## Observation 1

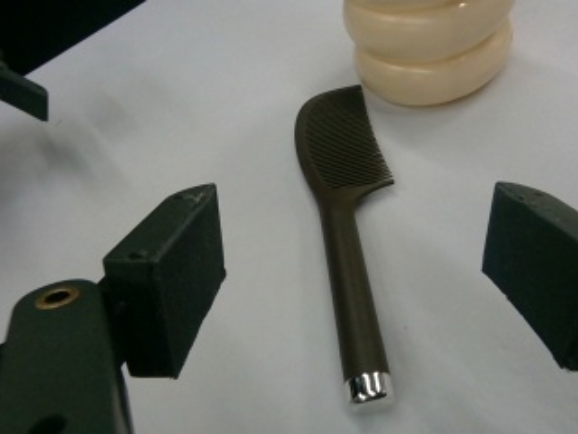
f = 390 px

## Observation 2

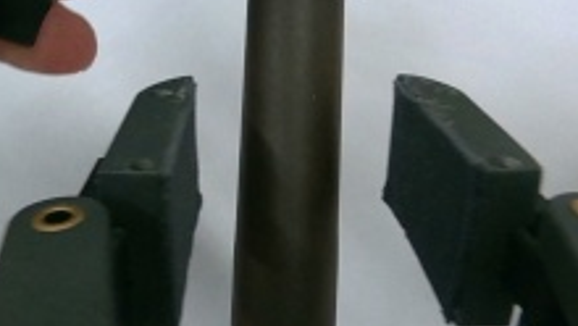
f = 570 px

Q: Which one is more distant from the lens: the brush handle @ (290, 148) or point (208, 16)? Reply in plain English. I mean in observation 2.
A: Ranking the brush handle @ (290, 148) and point (208, 16) by depth, the farther comes out as point (208, 16).
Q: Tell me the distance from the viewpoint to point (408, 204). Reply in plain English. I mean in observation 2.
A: The camera sees point (408, 204) at a depth of 10.3 cm.
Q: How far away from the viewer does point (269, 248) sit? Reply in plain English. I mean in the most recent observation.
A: As far as I can tell, point (269, 248) is 10.4 cm from the camera.
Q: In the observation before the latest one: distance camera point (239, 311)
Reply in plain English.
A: Point (239, 311) appears at a camera distance of 20.9 cm.
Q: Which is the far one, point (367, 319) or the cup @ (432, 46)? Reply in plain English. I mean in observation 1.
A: Given point (367, 319) and the cup @ (432, 46), the farther one from the lens is the cup @ (432, 46).
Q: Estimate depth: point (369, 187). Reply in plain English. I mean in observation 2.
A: From the lens, point (369, 187) is about 21.5 cm away.
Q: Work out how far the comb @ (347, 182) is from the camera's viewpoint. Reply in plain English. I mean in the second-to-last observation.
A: From the lens, the comb @ (347, 182) is about 22.6 cm away.
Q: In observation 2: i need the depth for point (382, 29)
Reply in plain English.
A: Looking through the camera, point (382, 29) is about 27.1 cm away.
